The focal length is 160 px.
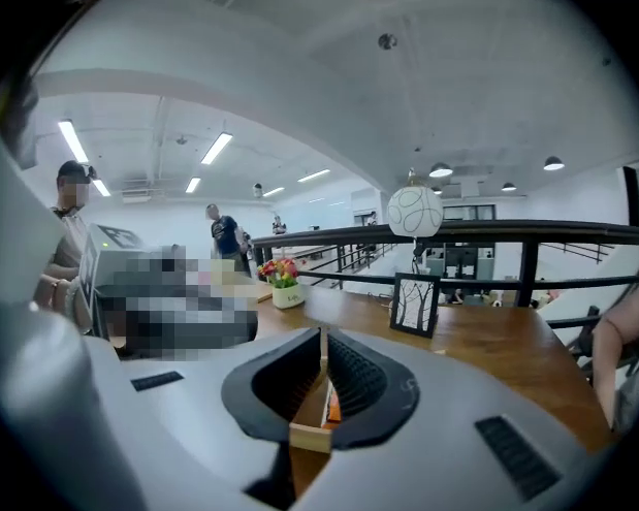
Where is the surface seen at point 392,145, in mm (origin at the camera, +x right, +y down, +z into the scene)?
(1767, -2692, 3111)

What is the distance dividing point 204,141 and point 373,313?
14.361 ft

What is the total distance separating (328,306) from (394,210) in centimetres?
39.3

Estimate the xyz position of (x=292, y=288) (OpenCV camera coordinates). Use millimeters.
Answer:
(-100, 123, 568)

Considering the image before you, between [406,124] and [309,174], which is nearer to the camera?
[406,124]

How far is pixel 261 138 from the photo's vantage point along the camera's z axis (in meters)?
2.951

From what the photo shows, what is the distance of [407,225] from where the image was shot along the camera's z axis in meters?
0.299

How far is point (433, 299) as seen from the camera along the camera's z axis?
0.308 m

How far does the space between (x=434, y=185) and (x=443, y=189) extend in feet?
1.430

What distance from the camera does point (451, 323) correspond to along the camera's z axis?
326 millimetres

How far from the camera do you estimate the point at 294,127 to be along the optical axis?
4.652ft

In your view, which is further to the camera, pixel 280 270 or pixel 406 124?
pixel 406 124

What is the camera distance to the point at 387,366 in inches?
2.27

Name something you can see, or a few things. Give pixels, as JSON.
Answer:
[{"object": "orange pack", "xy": [332, 408]}]

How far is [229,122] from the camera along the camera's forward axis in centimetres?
223.2

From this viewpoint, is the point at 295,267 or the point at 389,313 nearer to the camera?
the point at 389,313

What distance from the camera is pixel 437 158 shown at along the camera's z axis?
3.402 m

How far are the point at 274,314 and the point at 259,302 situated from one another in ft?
0.458
